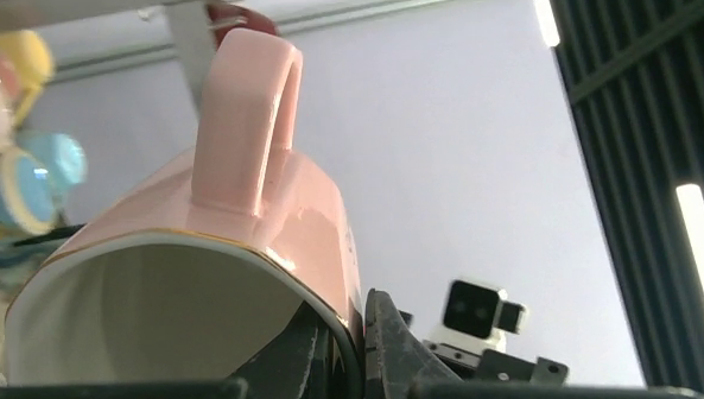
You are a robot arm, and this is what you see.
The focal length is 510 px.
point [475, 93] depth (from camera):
94.5 centimeters.
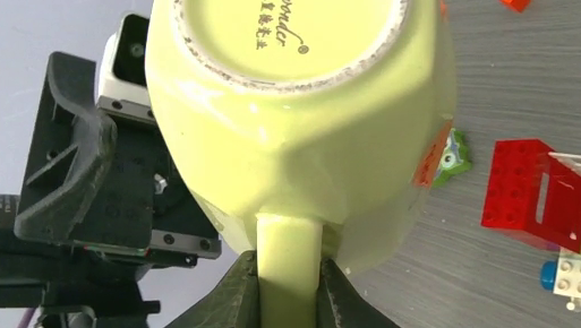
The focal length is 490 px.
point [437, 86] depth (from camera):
11.2 centimeters.
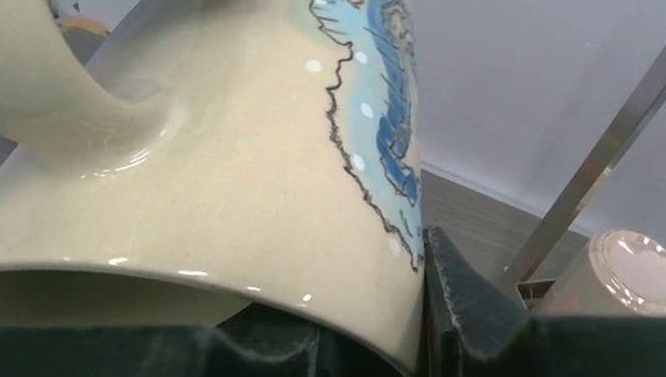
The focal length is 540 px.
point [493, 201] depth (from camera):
66.0 centimeters.
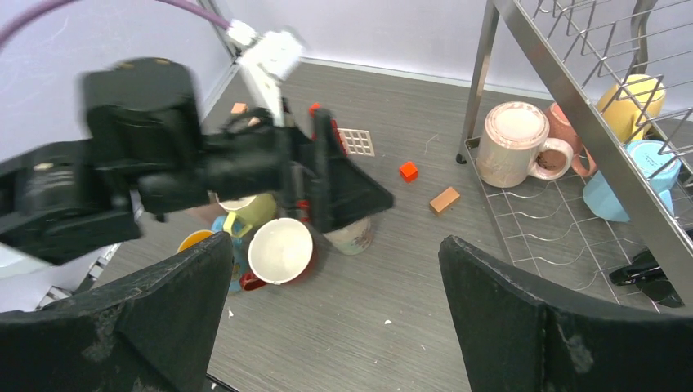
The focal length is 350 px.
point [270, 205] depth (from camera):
66.4 centimeters.
